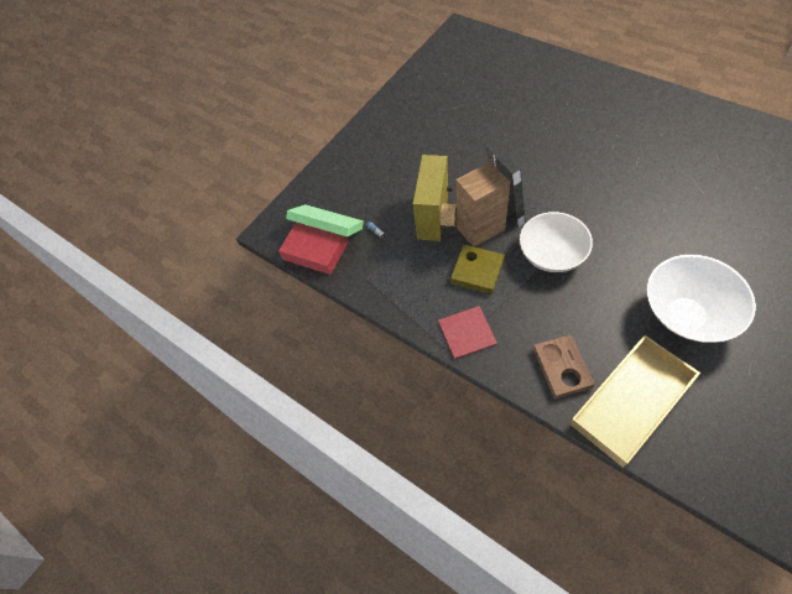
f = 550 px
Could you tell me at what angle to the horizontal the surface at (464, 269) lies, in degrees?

0

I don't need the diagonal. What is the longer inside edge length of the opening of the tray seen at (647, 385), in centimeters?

21.7

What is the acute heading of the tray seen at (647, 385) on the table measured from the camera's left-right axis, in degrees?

45

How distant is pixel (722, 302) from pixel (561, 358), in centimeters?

33.2

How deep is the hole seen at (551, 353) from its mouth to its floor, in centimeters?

0.7

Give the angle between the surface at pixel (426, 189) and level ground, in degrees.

0

